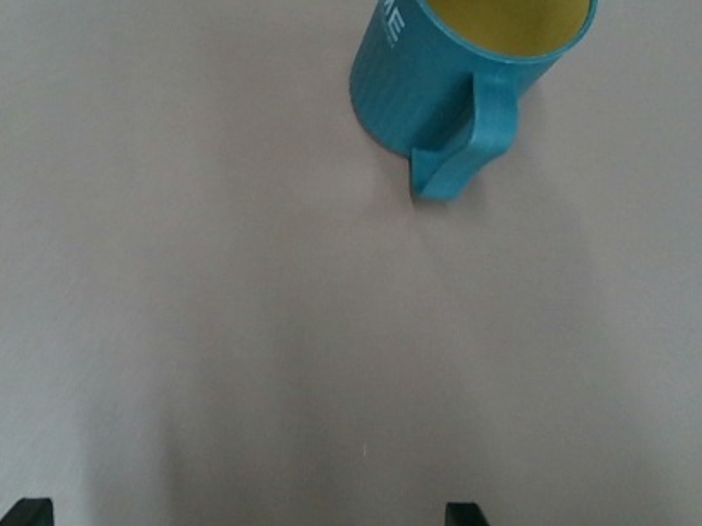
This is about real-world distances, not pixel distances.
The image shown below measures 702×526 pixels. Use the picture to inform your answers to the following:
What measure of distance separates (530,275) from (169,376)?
17.5 cm

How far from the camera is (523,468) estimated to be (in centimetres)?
29.7

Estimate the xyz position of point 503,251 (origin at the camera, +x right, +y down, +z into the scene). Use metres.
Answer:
(0.073, -0.005, 0.327)

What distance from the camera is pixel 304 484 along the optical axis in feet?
0.889

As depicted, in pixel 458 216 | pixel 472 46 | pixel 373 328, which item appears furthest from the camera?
pixel 458 216

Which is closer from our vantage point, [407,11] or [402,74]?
[407,11]

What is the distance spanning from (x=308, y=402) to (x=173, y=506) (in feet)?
0.225

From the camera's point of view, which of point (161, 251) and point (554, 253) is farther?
point (554, 253)

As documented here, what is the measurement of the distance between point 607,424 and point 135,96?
266 mm

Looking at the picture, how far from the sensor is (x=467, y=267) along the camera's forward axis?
320 millimetres

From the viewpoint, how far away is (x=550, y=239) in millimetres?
335

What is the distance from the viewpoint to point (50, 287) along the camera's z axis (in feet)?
0.877

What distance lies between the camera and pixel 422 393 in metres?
0.295

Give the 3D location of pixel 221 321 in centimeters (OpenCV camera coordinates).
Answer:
(-5.6, 2.5, 28.2)

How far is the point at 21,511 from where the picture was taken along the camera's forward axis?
0.135m

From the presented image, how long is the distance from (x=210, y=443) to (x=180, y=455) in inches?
0.52

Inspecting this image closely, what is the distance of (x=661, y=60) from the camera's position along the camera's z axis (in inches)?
15.31

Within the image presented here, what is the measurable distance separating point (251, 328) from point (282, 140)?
0.092 m

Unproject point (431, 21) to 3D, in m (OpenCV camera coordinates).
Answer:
(0.029, -0.089, 0.246)

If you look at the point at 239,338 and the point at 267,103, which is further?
the point at 267,103

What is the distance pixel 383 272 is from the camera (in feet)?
1.011

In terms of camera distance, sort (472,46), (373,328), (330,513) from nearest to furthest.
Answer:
(472,46)
(330,513)
(373,328)

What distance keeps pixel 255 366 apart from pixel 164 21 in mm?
174
